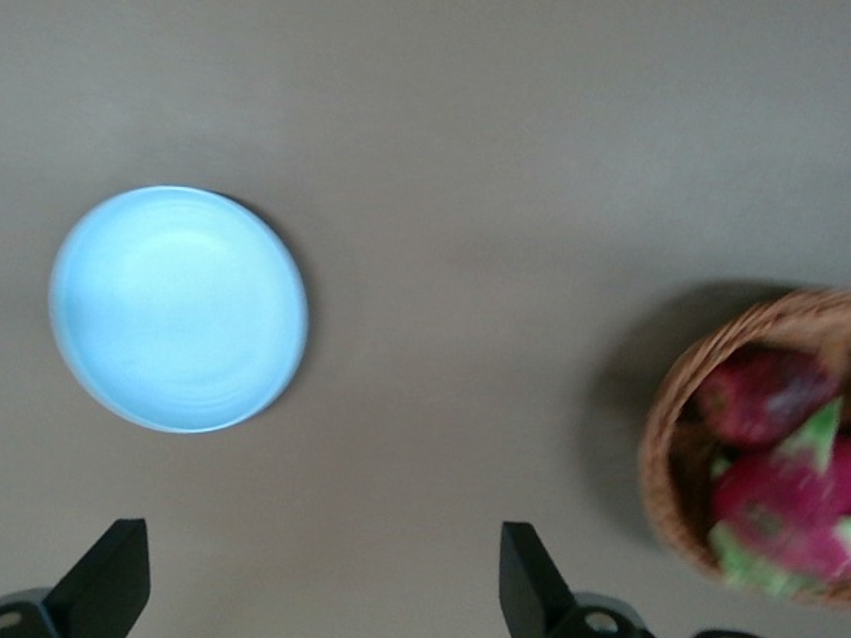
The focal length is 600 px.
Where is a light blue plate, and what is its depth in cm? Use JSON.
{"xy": [179, 314], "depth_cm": 48.7}
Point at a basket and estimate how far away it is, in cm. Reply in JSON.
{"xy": [808, 319], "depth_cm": 41.3}
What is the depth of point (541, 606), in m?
0.115
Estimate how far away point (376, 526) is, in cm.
53.0
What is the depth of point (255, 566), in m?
0.544
